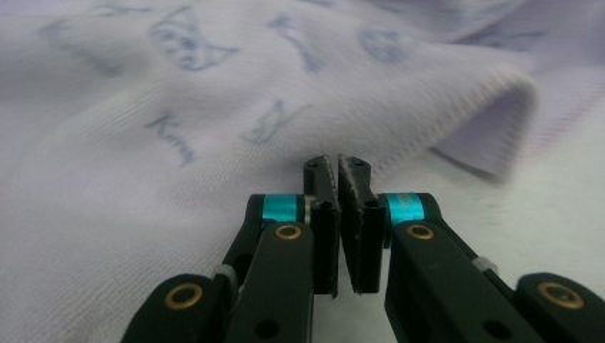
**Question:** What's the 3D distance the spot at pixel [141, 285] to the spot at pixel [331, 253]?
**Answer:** Just about 0.058 m.

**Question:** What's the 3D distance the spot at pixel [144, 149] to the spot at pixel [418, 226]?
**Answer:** Just about 0.107 m.

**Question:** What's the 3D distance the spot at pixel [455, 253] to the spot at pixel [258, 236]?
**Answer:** Just about 0.044 m.

